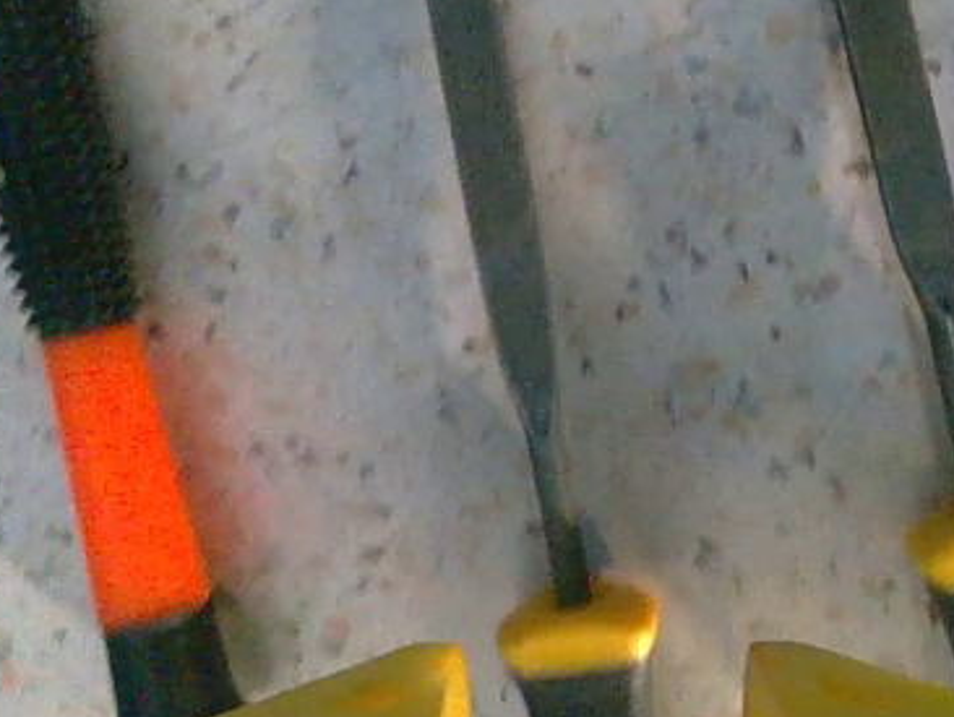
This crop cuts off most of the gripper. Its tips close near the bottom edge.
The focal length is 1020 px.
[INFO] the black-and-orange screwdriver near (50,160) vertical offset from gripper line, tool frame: Up: 0.041 m.
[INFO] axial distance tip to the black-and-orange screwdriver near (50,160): 0.031 m.
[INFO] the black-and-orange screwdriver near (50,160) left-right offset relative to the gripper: Left: 0.057 m.
